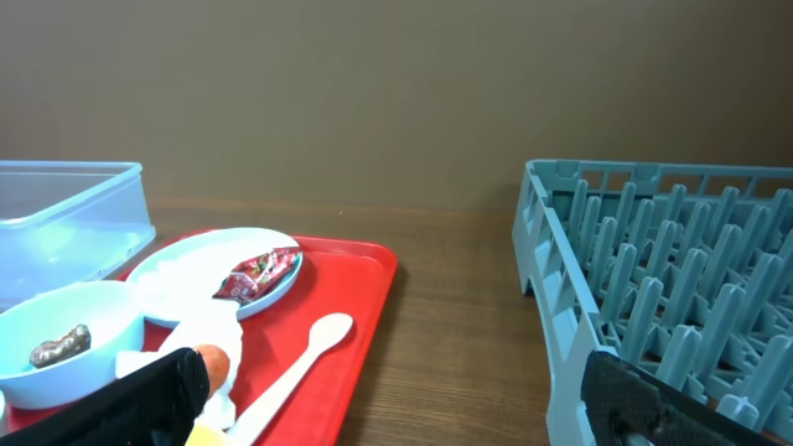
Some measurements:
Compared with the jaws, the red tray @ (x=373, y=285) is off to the left.
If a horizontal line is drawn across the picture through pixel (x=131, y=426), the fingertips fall above it.
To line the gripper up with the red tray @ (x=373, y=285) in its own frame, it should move 2.2 centimeters left and 17.3 centimeters down.
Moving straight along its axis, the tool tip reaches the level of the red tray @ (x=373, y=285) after 29.6 centimeters.
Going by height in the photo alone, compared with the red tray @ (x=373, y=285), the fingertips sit lower.
